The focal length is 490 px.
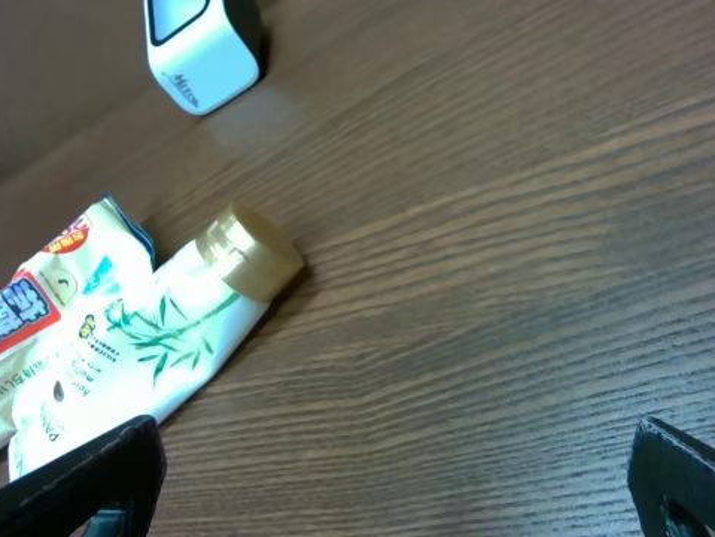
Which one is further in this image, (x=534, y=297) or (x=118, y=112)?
(x=118, y=112)

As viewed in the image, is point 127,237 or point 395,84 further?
point 127,237

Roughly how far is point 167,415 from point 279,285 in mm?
92

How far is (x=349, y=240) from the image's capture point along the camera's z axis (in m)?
0.26

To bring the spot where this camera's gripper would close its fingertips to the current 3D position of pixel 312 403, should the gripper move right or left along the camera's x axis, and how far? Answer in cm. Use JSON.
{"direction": "left", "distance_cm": 2.7}

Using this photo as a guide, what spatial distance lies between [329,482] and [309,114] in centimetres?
25.6

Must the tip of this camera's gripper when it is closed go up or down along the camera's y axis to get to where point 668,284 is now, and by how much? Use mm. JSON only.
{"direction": "up", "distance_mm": 29}

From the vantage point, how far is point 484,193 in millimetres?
222

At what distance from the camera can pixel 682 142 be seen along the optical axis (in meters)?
0.18

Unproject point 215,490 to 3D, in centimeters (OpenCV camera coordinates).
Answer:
(-6.4, 10.0, 22.2)

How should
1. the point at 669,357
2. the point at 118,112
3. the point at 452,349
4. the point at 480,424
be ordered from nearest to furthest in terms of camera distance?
the point at 669,357
the point at 480,424
the point at 452,349
the point at 118,112

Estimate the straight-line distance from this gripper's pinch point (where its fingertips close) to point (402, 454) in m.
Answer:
0.09

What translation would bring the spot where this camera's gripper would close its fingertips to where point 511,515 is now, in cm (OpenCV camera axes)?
(4.2, 4.3, 5.4)

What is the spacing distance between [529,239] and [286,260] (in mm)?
117

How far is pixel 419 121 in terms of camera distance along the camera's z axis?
0.908 ft

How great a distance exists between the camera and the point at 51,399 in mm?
251

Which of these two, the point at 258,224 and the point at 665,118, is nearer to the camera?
the point at 665,118

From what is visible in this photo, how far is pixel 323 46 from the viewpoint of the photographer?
400 mm

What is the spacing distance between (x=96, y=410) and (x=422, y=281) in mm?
177

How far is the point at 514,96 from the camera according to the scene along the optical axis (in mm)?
243

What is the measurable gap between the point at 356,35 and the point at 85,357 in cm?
29.4

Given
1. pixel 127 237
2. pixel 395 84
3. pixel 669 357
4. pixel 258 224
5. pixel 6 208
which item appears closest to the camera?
pixel 669 357

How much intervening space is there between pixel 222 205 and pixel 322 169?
0.09m

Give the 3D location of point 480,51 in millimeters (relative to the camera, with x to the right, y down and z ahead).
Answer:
(73, -128, 279)

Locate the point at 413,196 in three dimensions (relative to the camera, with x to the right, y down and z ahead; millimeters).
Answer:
(29, -37, 247)

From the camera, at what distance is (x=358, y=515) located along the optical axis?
178mm

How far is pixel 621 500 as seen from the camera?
0.439 feet
